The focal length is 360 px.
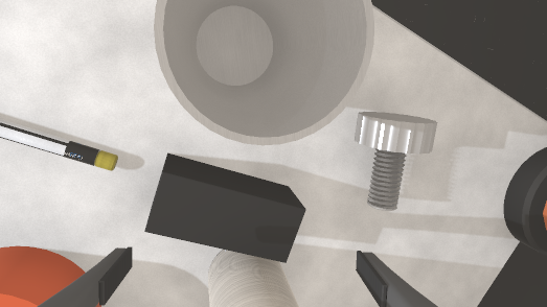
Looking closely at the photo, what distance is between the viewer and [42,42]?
7.96 inches

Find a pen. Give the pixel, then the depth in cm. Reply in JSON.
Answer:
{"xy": [19, 134], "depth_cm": 20.2}

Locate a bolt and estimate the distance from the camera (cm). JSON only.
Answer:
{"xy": [393, 141], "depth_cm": 21.7}

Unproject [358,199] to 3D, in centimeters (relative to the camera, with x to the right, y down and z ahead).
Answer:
(6.2, 3.4, 27.3)

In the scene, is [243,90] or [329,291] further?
[329,291]

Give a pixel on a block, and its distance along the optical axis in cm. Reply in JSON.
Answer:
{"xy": [225, 209], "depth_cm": 20.7}

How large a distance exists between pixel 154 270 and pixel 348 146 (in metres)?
0.163

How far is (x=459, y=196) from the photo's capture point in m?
0.292

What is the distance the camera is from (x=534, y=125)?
290mm

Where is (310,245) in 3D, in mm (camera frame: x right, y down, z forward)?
(27, 69, 274)

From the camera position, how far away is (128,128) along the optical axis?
0.737ft

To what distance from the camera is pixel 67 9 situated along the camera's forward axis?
201mm

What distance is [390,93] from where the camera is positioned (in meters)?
0.257

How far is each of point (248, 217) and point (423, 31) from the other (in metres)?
1.213

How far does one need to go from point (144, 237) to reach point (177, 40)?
15.2cm

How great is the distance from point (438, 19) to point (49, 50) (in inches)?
50.46

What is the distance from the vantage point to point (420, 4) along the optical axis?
1194 millimetres

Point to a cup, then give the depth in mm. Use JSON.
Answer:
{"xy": [264, 41], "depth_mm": 226}

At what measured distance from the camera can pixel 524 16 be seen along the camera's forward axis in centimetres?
128.5
